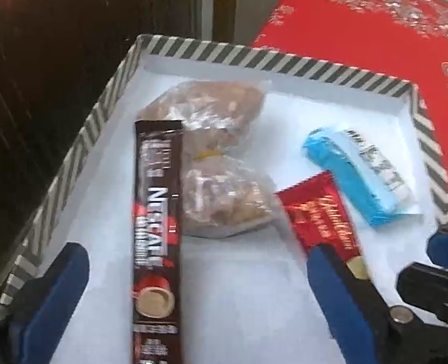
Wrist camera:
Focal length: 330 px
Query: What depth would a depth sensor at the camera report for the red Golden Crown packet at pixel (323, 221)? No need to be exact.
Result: About 156 millimeters
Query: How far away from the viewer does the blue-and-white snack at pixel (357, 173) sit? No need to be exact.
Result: About 181 millimeters
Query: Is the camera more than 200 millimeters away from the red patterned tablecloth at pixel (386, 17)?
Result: Yes
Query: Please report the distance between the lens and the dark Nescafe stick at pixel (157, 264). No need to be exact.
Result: About 140 millimeters
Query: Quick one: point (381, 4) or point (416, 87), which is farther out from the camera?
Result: Point (381, 4)
